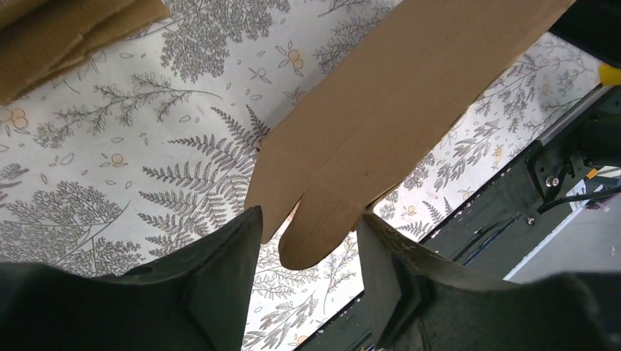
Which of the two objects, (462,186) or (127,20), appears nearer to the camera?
(127,20)

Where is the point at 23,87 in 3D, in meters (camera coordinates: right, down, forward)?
(-0.156, -0.049, 0.168)

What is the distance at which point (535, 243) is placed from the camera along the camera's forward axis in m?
0.40

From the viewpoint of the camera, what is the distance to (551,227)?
402 mm

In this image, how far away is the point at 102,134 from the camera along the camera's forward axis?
23.3cm

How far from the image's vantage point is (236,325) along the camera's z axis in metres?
0.10

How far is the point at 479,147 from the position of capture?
1.143 feet

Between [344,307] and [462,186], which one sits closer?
[344,307]

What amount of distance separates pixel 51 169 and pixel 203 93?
0.12m

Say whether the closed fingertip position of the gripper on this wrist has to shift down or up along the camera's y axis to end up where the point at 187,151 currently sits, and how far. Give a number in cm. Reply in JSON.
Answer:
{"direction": "up", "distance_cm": 4.1}

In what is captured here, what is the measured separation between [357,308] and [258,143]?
0.662 feet

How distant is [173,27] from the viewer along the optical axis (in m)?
0.24

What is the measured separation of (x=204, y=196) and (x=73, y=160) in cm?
9.7

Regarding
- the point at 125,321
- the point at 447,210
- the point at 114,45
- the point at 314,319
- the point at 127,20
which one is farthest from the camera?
the point at 447,210

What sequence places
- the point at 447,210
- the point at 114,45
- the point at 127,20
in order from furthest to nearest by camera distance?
1. the point at 447,210
2. the point at 114,45
3. the point at 127,20

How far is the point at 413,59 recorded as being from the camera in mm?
151

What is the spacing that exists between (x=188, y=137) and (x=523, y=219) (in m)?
0.39

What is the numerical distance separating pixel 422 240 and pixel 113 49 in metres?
0.33

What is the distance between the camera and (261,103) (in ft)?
0.87

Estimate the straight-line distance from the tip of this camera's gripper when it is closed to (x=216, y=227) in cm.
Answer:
14.7

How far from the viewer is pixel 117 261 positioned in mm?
251

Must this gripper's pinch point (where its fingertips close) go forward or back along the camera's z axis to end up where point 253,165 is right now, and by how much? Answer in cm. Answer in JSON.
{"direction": "forward", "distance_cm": 12.3}

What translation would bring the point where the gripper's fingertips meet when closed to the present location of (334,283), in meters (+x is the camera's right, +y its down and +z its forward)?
(0.025, 0.087, 0.168)

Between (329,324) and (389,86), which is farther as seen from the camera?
(329,324)

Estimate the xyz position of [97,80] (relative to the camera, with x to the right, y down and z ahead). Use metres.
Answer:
(-0.156, -0.071, 0.226)

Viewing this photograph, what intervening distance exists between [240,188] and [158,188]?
2.55 inches

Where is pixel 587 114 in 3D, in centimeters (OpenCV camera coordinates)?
(34.0, -7.9, 38.4)
